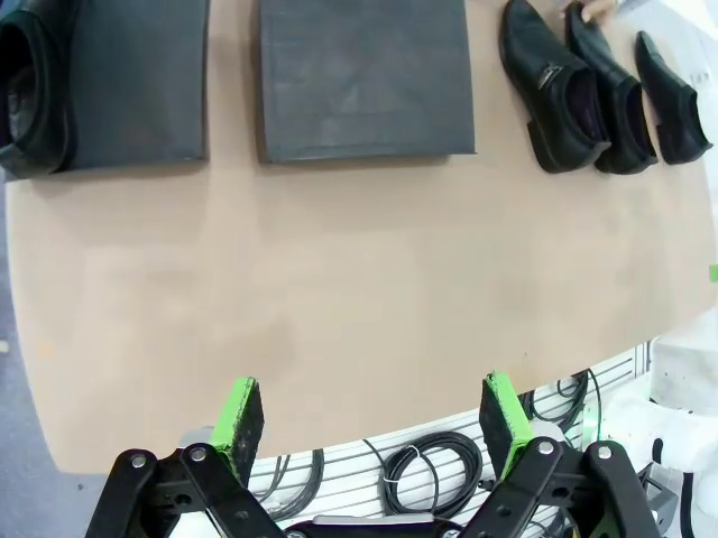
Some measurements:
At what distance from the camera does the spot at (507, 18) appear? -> It's roughly 458 millimetres from the lens.
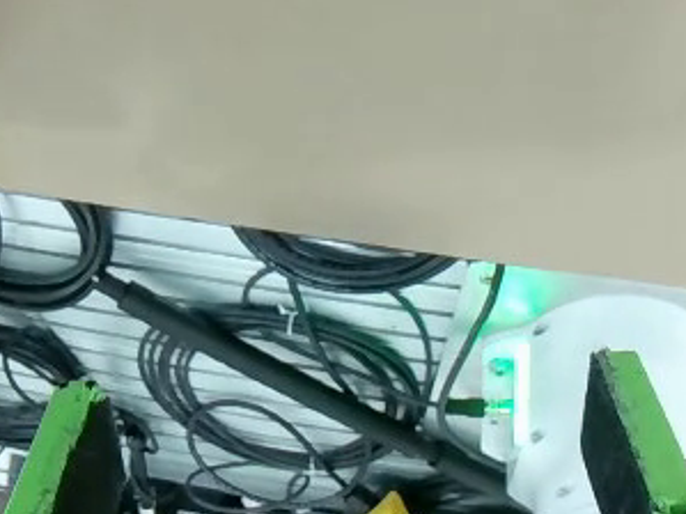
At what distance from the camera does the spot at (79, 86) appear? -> It's roughly 300 millimetres from the lens.
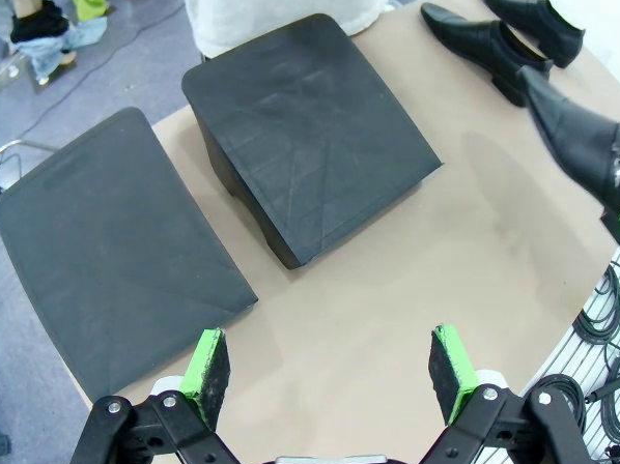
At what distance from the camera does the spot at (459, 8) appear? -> It's roughly 637 millimetres from the lens.
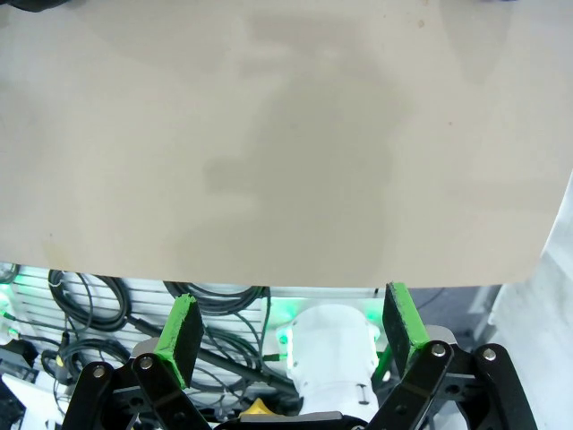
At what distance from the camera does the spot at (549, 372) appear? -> It's roughly 1001 millimetres from the lens.
